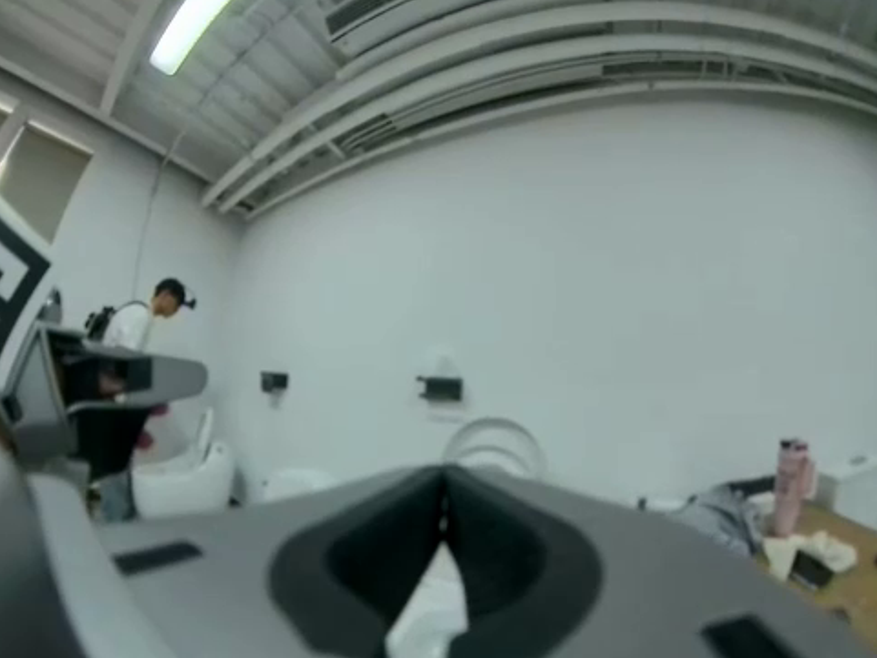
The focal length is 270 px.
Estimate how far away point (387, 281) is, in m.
1.390
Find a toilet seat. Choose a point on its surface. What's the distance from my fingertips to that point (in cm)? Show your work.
Where the fingertips would meet: at (425, 461), depth ≈ 10.7 cm
Toilet seat: at (495, 438), depth ≈ 84.2 cm
Forward = object depth - fingertip depth = 84.2 - 10.7 = 73.5 cm
Right of the fingertips ≈ 17.6 cm
Down from the fingertips ≈ 28.9 cm
Distance = sqrt(forward^2 + right^2 + down^2) = sqrt(73.5^2 + 17.6^2 + 28.9^2) = 80.9 cm
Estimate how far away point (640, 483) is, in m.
0.754
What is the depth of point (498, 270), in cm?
114.3
